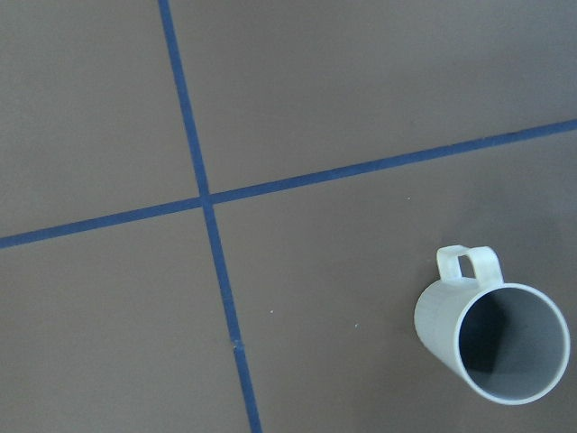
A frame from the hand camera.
Tell me if the point at (416, 212) is beyond 25 inches from the camera.
Answer: No
Measure the straight-line distance from the point at (416, 212) to the point at (14, 102). Answer in inches.
Answer: ~15.2 inches
How far away does the point at (185, 396) sit from the point where this was shot? Answer in inches.
Answer: ~14.8 inches
Camera-to-point at (302, 238) range? Answer in inches.
Answer: ~15.2 inches
What is the depth value of the point at (105, 237)? Answer in inches.
Answer: ~15.1 inches
